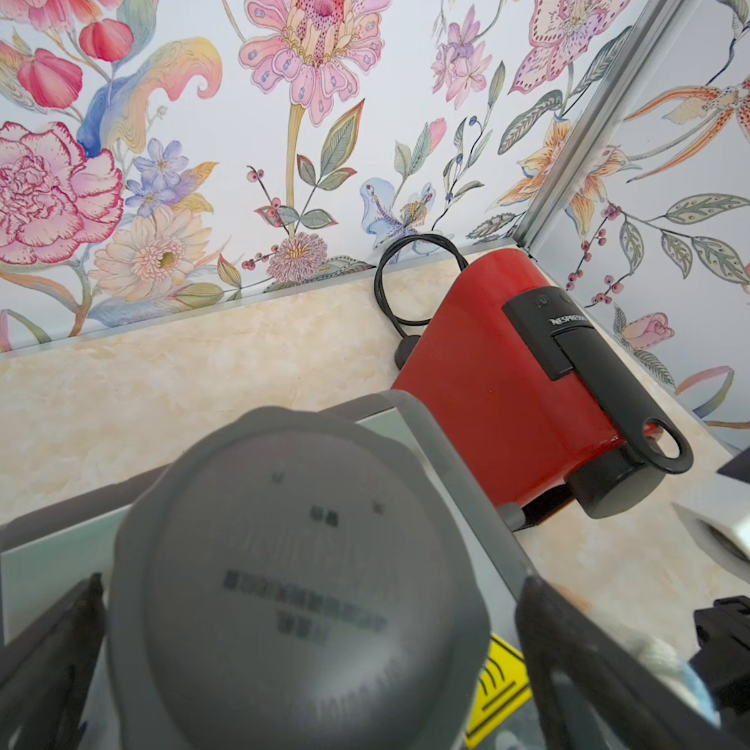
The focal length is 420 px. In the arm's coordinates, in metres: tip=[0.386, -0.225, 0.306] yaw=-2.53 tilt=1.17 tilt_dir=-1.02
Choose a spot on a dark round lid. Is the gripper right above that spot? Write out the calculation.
Dark round lid: at (300, 620)
Going straight down, the gripper lands at: (313, 603)
Offset right in the image: about -0.006 m
Offset up in the image: about -0.009 m
Image right, in the arm's axes = (cos(yaw), sin(yaw)) = (cos(-2.53), sin(-2.53)) = (-0.819, -0.574)
Image up, in the arm's axes = (-sin(yaw), cos(yaw)) = (0.574, -0.819)
Move = offset right * image right + offset up * image up = -0.006 * (-0.819, -0.574) + (-0.009) * (0.574, -0.819) = (0.000, 0.011) m
Target = tip + move = (0.386, -0.225) + (0.000, 0.011) = (0.386, -0.214) m
Distance to move = sqrt(0.000^2 + 0.011^2) = 0.011 m
Lined up (within 0.02 m)? 0.011 < 0.02, so yes
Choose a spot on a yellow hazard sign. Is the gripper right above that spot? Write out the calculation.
Yellow hazard sign: at (504, 685)
Going straight down, the gripper lands at: (313, 603)
Offset right in the image: about 0.054 m
Offset up in the image: about -0.012 m
Image right, in the arm's axes = (cos(yaw), sin(yaw)) = (cos(-2.53), sin(-2.53)) = (-0.819, -0.574)
Image up, in the arm's axes = (-sin(yaw), cos(yaw)) = (0.574, -0.819)
Move = offset right * image right + offset up * image up = 0.054 * (-0.819, -0.574) + (-0.012) * (0.574, -0.819) = (-0.051, -0.021) m
Target = tip + move = (0.386, -0.225) + (-0.051, -0.021) = (0.335, -0.246) m
Distance to move = sqrt((-0.051)^2 + (-0.021)^2) = 0.055 m
Lined up (within 0.02 m)? 0.055 >= 0.02, so no
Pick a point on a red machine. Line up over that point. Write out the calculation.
Red machine: at (550, 420)
Going straight down, the gripper lands at: (313, 603)
Offset right in the image: about 0.188 m
Offset up in the image: about 0.141 m
Image right, in the arm's axes = (cos(yaw), sin(yaw)) = (cos(-2.53), sin(-2.53)) = (-0.819, -0.574)
Image up, in the arm's axes = (-sin(yaw), cos(yaw)) = (0.574, -0.819)
Move = offset right * image right + offset up * image up = 0.188 * (-0.819, -0.574) + 0.141 * (0.574, -0.819) = (-0.073, -0.223) m
Target = tip + move = (0.386, -0.225) + (-0.073, -0.223) = (0.313, -0.448) m
Distance to move = sqrt((-0.073)^2 + (-0.223)^2) = 0.235 m
Lined up already (within 0.02 m)? 0.235 >= 0.02, so no
